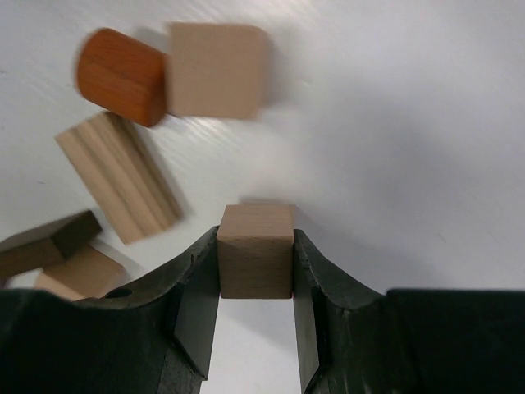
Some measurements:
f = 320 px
1. width of the tan bar located at 119,176?
[1] 0.7 in
[2] 1.3 in
[2]
2. In the real world, how long is the tan bar located at 119,176?
[1] 2.3 in
[2] 1.3 in
[1]
3. Let me know the depth of the pale tan cube.
[1] 3.1 in
[2] 5.0 in
[2]
4. How far is the dark brown bar located at 45,241 from me, looking through this camera?
[1] 5.7 in
[2] 2.7 in
[1]
5. From the camera's point of view, which is nearer: the tan bar located at 119,176 or the reddish-brown block?
[1] the reddish-brown block
[2] the tan bar
[1]
